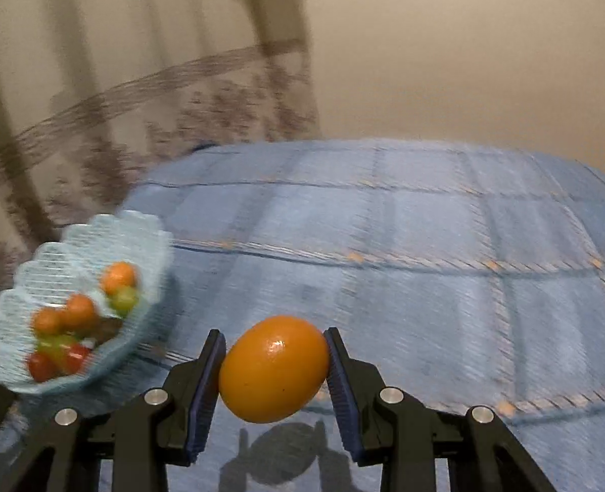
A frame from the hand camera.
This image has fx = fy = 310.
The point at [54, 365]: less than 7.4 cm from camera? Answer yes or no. No.
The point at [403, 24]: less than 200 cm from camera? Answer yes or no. Yes.
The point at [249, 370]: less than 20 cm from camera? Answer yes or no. Yes.
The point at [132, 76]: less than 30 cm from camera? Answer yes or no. No.
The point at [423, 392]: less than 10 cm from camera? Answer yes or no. No.
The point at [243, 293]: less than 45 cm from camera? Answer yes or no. Yes.
